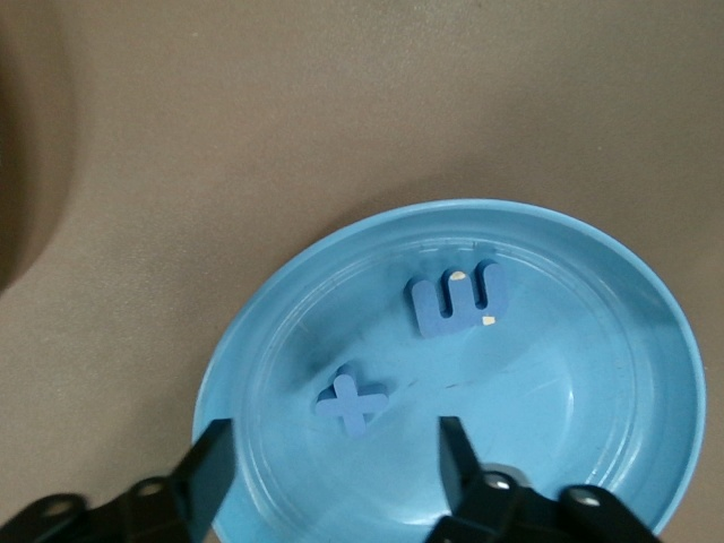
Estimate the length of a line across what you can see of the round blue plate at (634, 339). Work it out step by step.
True span ≈ 18.2 cm
Edges: (203, 380), (700, 361)
Apparent span = √((700 − 203)² + (380 − 361)²) = 497 px
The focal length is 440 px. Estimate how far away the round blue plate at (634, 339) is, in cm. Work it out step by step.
Depth = focal length × true span / apparent span = 440 × 18.2 / 497 = 16.1 cm
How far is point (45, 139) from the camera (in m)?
0.155
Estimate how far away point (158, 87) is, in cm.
15.3
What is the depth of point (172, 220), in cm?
16.5
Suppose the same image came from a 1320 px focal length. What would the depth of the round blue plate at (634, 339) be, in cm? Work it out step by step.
Depth = focal length × true span / apparent span = 1320 × 18.2 / 497 = 48.3 cm
